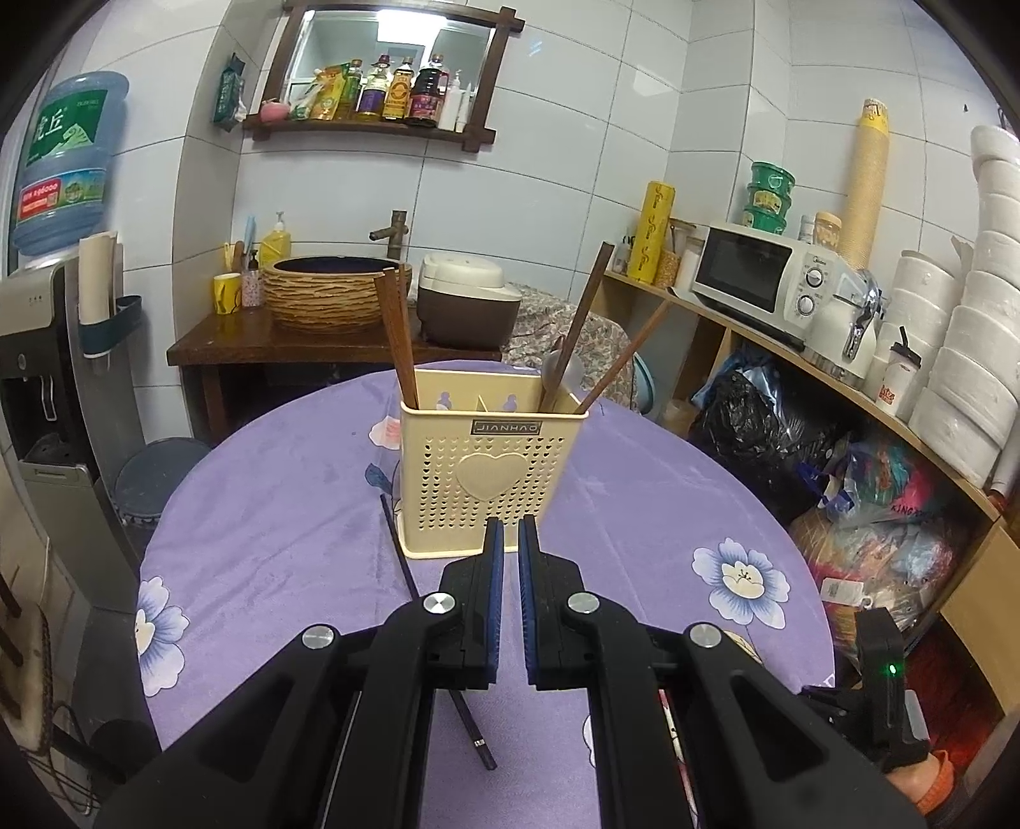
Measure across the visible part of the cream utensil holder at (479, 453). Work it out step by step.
True size ≈ 13.1 cm
Edges: (401, 463), (563, 469)
Apparent size = sqrt((563 - 401)^2 + (469 - 463)^2) = 162 px
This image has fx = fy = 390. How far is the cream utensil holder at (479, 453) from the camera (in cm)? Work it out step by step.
Depth = focal length * true size / apparent size = 390 * 13.1 / 162 = 31.5 cm
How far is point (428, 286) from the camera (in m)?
0.771
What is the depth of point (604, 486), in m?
0.484
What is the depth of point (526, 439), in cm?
29.3
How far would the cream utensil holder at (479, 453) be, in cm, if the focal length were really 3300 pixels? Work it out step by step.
Depth = focal length * true size / apparent size = 3300 * 13.1 / 162 = 266.9 cm
